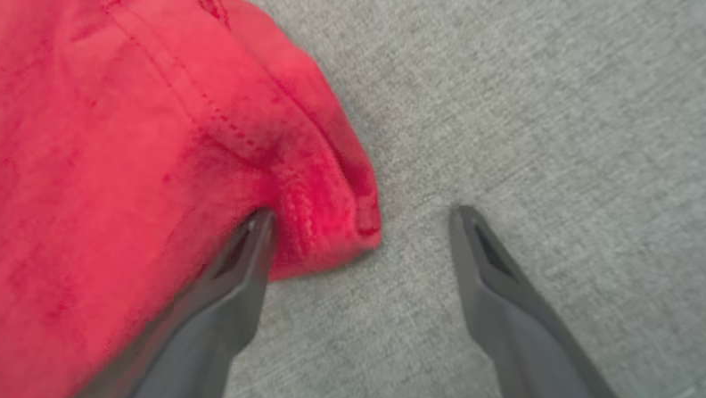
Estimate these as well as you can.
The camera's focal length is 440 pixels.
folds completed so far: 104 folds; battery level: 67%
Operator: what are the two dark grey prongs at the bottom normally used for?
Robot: they're used for gripping and picking things up.
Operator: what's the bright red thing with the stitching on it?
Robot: a piece of stitched fabric
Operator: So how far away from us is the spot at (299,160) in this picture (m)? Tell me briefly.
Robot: Around 0.09 m.
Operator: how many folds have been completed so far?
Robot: 104 folds have been completed so far.
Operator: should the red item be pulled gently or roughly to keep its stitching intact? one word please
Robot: gently
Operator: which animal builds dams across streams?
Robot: the beaver
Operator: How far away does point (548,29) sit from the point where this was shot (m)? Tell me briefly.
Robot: The camera is 0.09 m from point (548,29).
